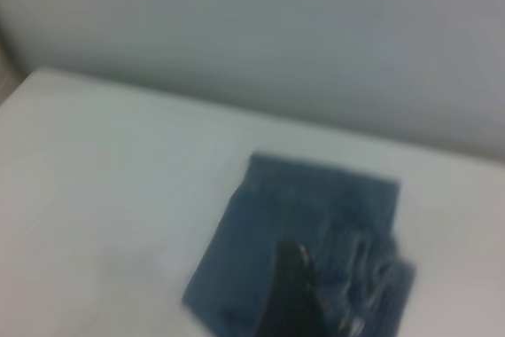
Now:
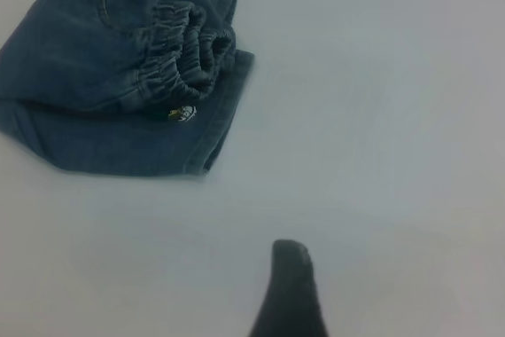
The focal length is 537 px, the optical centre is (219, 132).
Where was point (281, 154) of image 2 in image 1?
out of view
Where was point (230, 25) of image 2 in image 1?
[392, 232]
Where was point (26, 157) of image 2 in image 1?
out of view
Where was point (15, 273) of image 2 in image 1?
out of view
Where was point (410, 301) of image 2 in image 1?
out of view
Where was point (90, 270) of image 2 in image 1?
out of view
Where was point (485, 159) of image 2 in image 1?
out of view
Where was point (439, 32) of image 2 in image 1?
out of view
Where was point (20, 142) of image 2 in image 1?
out of view
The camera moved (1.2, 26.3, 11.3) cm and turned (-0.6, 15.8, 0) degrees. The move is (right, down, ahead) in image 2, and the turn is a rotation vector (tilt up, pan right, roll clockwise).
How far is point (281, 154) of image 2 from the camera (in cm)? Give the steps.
In image 1: out of view, so can't triangulate
Depth ≈ 53.0 cm
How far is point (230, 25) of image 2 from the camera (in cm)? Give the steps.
In image 1: (392, 232)
Lens distortion: small
With the camera's turn undone = (392, 232) rotated by (0.6, -15.8, 0) degrees = (238, 222)
Shift in y = 222 - 25 = 197 px
Pixels from centre = 222 - 132 = 90 px
Depth = (focal length × move down - pixels from centre × move ahead) / shift = (537 × 26.3 - 90 × 11.3) / 197 = (14123.1 - 1017) / 197 = 13106.1 / 197 = 66.5 cm
